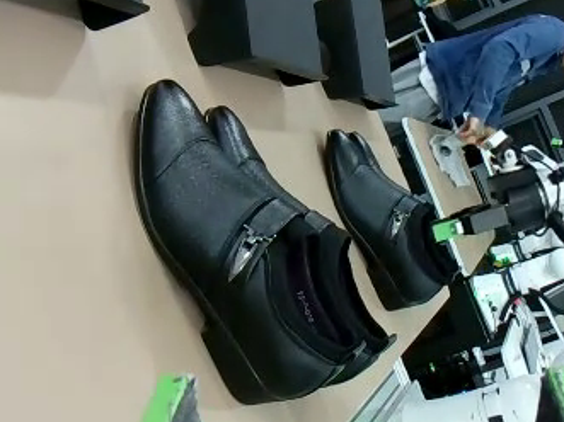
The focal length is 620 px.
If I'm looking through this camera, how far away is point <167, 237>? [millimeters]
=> 458 mm, roughly.
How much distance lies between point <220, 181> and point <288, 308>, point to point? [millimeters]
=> Straight line: 109 mm.
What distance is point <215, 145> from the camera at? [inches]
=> About 19.9 in from the camera.
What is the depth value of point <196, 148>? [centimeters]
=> Its depth is about 48.3 cm.
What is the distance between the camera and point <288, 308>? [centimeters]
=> 44.4 cm, roughly.
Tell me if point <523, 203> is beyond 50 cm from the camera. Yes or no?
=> Yes
